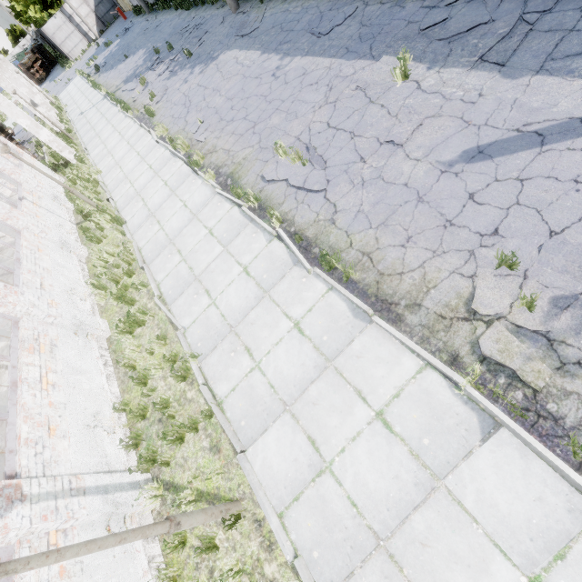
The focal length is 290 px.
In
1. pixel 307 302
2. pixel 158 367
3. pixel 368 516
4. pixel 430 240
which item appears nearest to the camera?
pixel 368 516

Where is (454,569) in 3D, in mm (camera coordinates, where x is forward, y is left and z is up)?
(3084, -1730, -2954)

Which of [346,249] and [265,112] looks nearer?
[346,249]

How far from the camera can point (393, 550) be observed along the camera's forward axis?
3.37m

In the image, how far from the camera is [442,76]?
625 centimetres

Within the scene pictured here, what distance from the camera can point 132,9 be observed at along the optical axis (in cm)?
3025

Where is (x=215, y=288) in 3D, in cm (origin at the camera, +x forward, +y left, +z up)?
(666, 172, 5)

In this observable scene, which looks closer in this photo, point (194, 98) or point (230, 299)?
point (230, 299)

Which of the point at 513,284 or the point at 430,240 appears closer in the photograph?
the point at 513,284

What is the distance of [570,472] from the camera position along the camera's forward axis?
2.90 meters

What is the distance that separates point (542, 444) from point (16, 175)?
1729cm

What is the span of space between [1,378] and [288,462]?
7416 mm

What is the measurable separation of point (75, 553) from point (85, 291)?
810 cm

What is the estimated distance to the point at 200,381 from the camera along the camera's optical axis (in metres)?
5.54

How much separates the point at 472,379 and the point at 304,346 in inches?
97.9

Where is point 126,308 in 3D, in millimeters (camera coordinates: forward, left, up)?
(7957, 4488, -485)

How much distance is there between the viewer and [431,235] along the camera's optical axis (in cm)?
481

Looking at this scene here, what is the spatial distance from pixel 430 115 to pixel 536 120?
1802 mm

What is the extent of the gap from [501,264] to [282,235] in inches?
153

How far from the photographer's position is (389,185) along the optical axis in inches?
223

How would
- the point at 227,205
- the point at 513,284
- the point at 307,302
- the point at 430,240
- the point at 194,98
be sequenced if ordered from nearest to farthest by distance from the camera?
1. the point at 513,284
2. the point at 430,240
3. the point at 307,302
4. the point at 227,205
5. the point at 194,98

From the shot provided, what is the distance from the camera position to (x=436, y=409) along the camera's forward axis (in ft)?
12.3

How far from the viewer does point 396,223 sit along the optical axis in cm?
522
